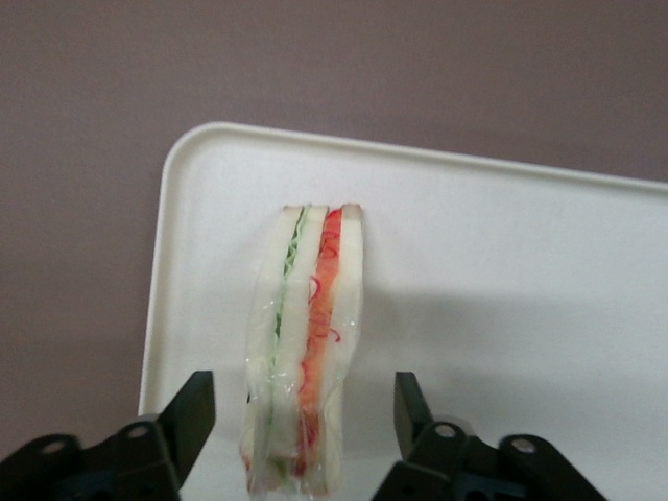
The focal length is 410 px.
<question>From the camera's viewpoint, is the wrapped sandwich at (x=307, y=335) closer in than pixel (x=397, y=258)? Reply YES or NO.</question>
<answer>YES</answer>
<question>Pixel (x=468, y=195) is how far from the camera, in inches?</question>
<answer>Looks like 9.5 in.</answer>
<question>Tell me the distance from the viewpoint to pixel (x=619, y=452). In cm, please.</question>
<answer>Around 24.9 cm.</answer>
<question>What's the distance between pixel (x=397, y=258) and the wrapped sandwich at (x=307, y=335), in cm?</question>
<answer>roughly 9.7 cm</answer>
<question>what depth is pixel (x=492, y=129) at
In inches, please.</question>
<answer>That's 9.4 in.</answer>
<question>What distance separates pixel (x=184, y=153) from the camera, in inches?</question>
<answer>It's roughly 9.4 in from the lens.</answer>
